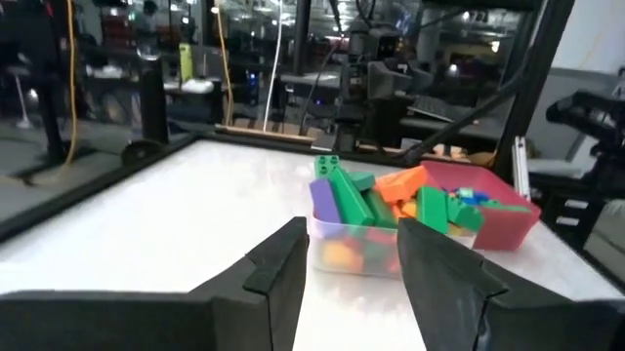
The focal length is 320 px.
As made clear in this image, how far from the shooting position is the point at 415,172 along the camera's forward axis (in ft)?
1.303

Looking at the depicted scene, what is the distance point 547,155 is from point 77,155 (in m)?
3.575

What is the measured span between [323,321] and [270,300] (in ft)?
0.876

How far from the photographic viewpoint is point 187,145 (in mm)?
734

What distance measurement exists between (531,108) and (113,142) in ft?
12.275

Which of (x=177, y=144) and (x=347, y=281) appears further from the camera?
(x=177, y=144)

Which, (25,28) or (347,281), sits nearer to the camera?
(347,281)

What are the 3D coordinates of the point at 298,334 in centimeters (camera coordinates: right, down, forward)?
(-1.5, 14.1, 28.4)

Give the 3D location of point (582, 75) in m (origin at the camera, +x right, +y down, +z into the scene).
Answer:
(1.078, -0.418, 1.261)

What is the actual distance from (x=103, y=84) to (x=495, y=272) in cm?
276.8

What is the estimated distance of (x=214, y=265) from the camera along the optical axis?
0.360 metres

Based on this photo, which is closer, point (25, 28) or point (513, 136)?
point (513, 136)

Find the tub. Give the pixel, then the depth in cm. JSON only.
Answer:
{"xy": [357, 239], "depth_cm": 34.3}

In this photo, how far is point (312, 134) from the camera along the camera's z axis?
88.0 centimetres

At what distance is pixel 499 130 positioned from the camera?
0.984m

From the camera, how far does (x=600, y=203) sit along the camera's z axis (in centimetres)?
70.0

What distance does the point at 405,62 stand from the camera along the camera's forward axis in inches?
22.54

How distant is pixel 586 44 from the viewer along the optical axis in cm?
252.8
